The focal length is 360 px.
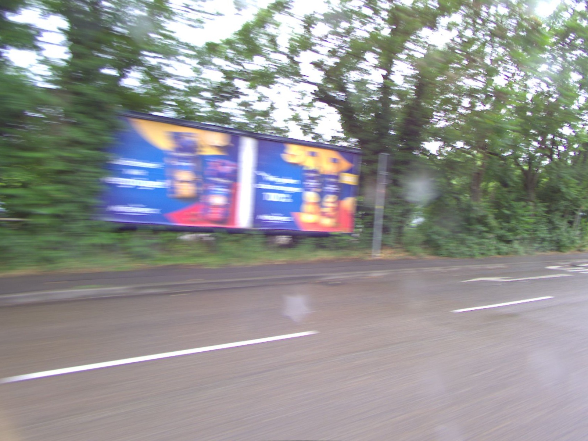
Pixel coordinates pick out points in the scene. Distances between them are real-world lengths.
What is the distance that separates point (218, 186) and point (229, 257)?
203cm

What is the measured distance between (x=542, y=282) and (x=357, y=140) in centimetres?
673

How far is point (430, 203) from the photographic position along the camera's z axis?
14.5m

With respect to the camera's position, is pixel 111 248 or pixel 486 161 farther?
pixel 486 161

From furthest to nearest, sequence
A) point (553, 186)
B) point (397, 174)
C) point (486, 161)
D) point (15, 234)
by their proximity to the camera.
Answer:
point (553, 186), point (486, 161), point (397, 174), point (15, 234)

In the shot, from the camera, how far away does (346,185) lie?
11921 millimetres

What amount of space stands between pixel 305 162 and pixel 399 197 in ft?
11.6

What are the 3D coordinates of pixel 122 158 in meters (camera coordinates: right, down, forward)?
(-4.25, -1.48, 9.13)

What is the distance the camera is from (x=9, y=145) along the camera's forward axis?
770cm

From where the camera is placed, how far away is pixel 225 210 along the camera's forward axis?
34.1 ft

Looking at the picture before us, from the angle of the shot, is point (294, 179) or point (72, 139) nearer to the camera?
point (72, 139)

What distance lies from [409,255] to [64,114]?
33.8 ft

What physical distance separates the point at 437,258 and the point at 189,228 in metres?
7.82

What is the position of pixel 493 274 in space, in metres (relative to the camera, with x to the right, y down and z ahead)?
(5.75, 1.49, 10.27)

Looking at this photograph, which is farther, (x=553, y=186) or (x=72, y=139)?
(x=553, y=186)

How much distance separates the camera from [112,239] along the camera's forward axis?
9.23m

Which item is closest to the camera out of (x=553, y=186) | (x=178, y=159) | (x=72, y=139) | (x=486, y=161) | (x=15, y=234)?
(x=15, y=234)

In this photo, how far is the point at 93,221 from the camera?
8.89m

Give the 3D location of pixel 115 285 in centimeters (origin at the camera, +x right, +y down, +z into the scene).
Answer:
(-325, 114, 670)

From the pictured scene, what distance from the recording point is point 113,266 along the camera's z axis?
313 inches

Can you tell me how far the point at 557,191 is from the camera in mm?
16325

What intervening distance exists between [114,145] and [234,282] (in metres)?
4.55

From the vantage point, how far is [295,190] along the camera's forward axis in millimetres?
11212
